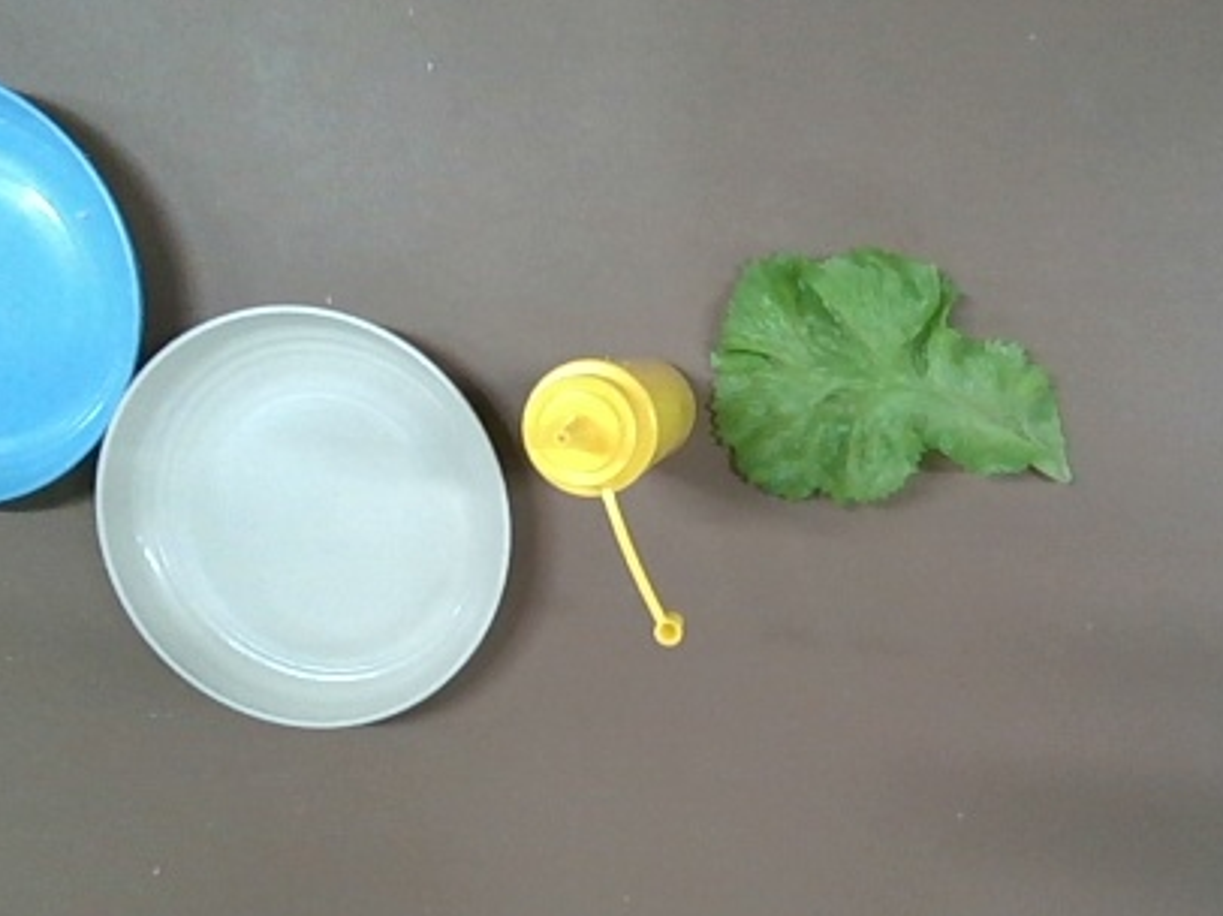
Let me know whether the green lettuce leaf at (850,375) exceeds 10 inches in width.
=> no
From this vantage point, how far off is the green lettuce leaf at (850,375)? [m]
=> 0.518 meters
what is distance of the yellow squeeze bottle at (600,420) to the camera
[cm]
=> 38.9 centimeters
